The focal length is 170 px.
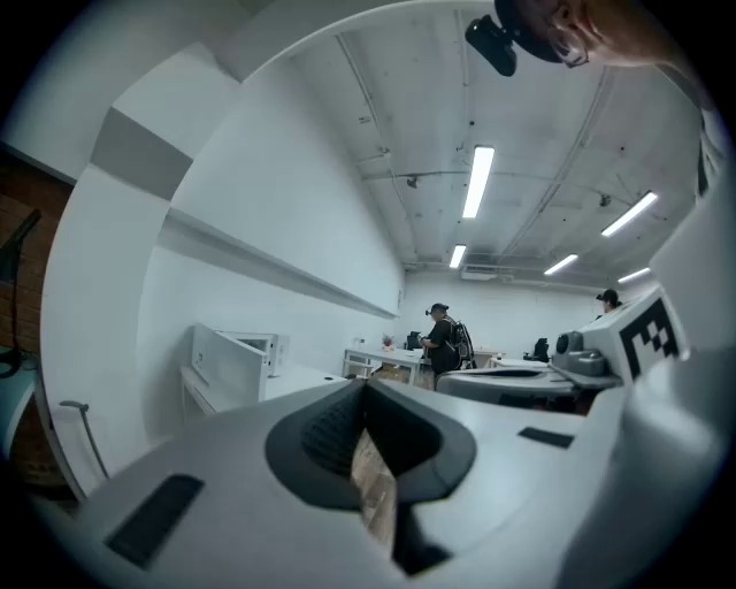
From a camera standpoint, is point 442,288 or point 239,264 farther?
point 442,288

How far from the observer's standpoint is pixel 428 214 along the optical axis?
290.8 cm

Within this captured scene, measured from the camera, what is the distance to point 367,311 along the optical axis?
2.90 m

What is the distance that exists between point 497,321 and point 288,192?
5.42 metres

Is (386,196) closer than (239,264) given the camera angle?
No

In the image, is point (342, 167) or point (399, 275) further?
point (399, 275)

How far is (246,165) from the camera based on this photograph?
27.54 inches

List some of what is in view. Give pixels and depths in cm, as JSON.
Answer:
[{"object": "microwave", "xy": [251, 350], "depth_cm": 47.4}]

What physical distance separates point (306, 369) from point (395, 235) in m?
3.13

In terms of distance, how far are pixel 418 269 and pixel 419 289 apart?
618mm

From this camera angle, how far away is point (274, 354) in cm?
86.6

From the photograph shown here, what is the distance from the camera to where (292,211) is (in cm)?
108.5

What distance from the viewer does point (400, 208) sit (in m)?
2.72

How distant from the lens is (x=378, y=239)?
2.81 m

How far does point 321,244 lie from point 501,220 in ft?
11.01

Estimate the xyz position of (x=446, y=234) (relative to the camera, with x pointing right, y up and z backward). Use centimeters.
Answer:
(165.8, 126.2, -339.4)

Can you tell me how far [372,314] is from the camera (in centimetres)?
309.5

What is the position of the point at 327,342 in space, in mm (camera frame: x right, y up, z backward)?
(-463, -546, -1864)
